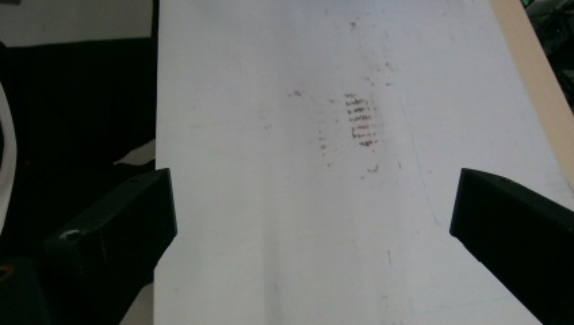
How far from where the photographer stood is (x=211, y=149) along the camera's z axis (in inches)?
12.77

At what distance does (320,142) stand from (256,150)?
0.075 meters

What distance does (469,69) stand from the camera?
0.418 m

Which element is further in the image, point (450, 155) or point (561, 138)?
point (561, 138)

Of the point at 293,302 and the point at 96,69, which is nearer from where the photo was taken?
the point at 293,302

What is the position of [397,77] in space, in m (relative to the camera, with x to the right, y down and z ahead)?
(0.149, -0.113, 0.394)

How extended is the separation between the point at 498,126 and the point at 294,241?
31.9 cm

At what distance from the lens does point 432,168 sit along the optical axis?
1.170 feet

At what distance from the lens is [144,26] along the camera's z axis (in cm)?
109.9

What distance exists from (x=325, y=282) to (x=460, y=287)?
14.9 cm

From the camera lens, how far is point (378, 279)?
304 mm

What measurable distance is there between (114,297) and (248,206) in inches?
9.68

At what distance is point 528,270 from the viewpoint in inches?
2.87

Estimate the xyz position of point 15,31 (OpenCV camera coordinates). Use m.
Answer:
(-0.937, -0.450, 1.014)

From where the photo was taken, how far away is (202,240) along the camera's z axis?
0.293 meters

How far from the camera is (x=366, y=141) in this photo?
35.5 centimetres

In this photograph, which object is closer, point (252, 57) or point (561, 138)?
point (252, 57)

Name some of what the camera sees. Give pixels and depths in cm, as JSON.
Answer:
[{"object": "sheet", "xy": [271, 169], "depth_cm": 32.7}]
